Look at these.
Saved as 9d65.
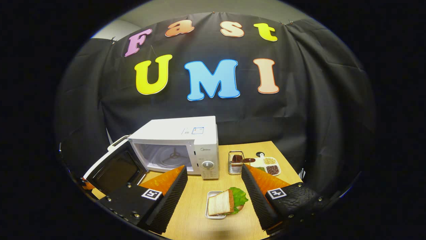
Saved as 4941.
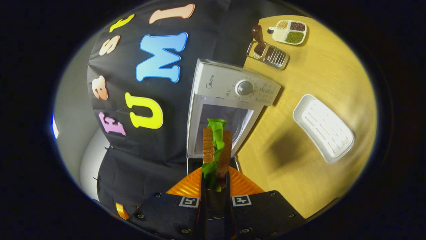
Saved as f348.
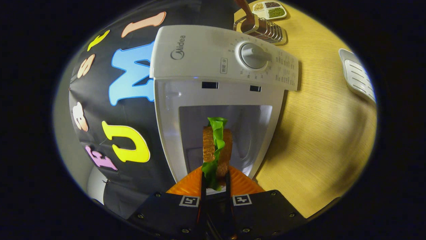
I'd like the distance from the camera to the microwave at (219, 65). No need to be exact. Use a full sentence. The estimated depth of the microwave at (219, 65) from the camera is 10 cm.
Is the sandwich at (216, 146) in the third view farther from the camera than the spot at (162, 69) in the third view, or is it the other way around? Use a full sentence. Of the two, the sandwich at (216, 146) in the third view and the spot at (162, 69) in the third view, the farther is the sandwich at (216, 146) in the third view.
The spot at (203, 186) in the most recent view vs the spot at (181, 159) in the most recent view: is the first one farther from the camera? No.
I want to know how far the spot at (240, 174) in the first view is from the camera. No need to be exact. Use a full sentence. From the look of it, the spot at (240, 174) in the first view is 45 cm from the camera.
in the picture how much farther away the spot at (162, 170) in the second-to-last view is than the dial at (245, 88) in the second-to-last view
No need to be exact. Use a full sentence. The distance from the camera to the spot at (162, 170) in the second-to-last view minus the distance to the dial at (245, 88) in the second-to-last view comes out to 72 cm.
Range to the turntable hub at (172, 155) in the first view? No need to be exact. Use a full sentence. The scene depth at the turntable hub at (172, 155) in the first view is 53 cm.
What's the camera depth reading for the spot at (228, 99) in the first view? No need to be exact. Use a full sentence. The camera sees the spot at (228, 99) in the first view at a depth of 67 cm.
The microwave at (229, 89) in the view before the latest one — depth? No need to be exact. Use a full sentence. Relative to the camera, the microwave at (229, 89) in the view before the latest one sits at a depth of 24 cm.
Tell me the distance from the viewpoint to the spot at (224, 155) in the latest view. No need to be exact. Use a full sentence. From the lens, the spot at (224, 155) in the latest view is about 12 cm away.
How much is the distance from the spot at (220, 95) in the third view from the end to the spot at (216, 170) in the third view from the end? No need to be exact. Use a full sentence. The estimated distance from the spot at (216, 170) in the third view from the end to the spot at (220, 95) in the third view from the end is 49 cm.
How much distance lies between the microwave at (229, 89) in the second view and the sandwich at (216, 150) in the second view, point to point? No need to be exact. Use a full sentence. Going straight from the microwave at (229, 89) in the second view to the sandwich at (216, 150) in the second view covers 17 cm.
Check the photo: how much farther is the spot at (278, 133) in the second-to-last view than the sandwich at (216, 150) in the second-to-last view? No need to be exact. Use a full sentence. The spot at (278, 133) in the second-to-last view is more remote from the camera than the sandwich at (216, 150) in the second-to-last view by 16 cm.
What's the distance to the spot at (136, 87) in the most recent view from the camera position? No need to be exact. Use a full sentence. The spot at (136, 87) in the most recent view has a depth from the camera of 39 cm.
